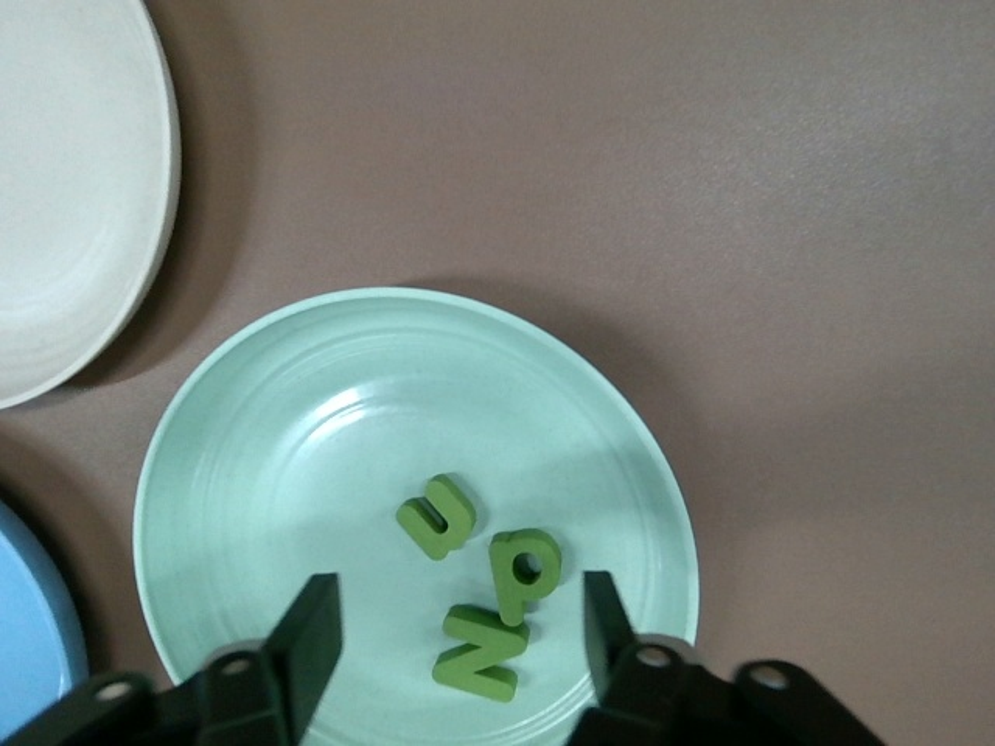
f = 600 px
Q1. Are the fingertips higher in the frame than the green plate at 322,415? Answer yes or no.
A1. no

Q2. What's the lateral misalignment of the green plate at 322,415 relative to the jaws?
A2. left: 54 mm

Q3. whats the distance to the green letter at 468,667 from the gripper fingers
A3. 78 mm

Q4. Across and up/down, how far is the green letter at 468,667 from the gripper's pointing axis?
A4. left: 1 mm, down: 56 mm

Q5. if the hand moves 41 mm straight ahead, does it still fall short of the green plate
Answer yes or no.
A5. yes

